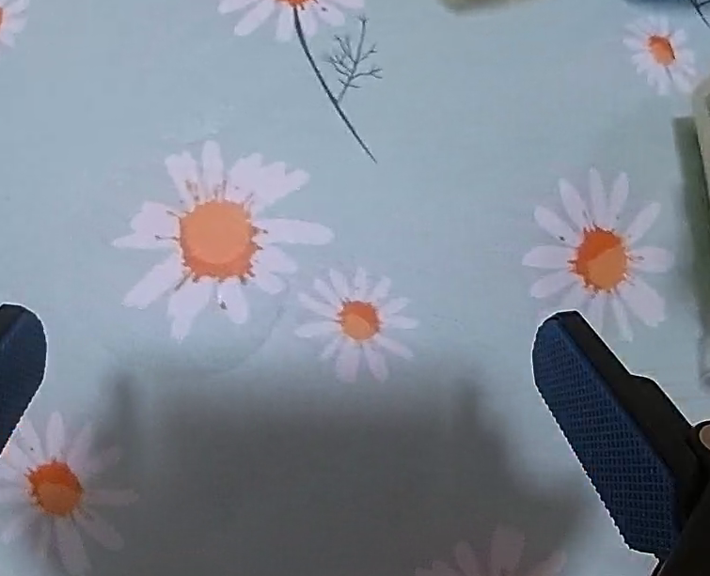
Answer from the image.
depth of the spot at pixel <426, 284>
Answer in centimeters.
Maybe 19cm.

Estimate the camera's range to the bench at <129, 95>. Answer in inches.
Approximately 7in.

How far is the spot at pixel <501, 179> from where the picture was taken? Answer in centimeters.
Around 20cm.

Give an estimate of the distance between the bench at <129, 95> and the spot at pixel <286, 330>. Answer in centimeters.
I'd say 10cm.

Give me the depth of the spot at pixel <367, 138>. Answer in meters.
The spot at pixel <367, 138> sits about 0.19m away.

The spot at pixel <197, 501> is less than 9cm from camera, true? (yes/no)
No

